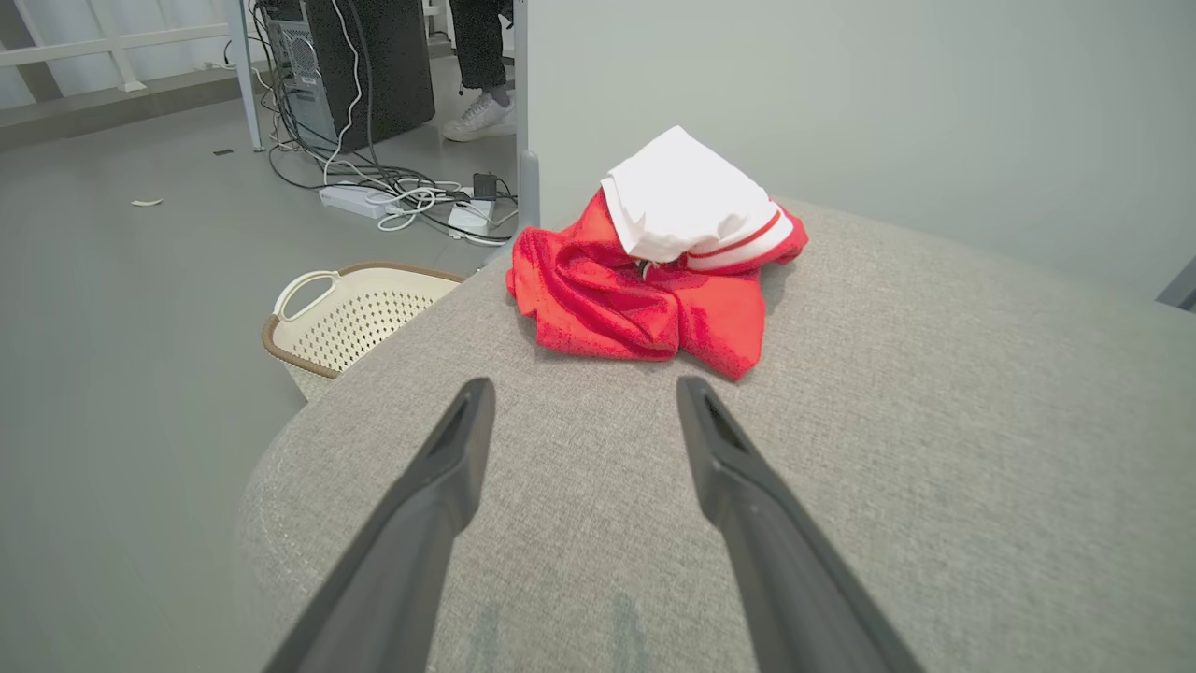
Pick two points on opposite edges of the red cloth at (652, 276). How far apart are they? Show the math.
True size ≈ 13.4 cm
Endpoints: (513, 255), (761, 294)
Apparent size = √((761 − 513)² + (294 − 255)²) = 251 px
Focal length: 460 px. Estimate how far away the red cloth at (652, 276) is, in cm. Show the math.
Depth = focal length × true size / apparent size = 460 × 13.4 / 251 = 24.6 cm
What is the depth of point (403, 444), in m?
0.208
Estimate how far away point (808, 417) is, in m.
0.214
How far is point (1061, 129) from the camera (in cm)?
50.7
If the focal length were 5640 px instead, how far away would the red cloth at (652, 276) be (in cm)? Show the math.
Depth = focal length × true size / apparent size = 5640 × 13.4 / 251 = 301.1 cm
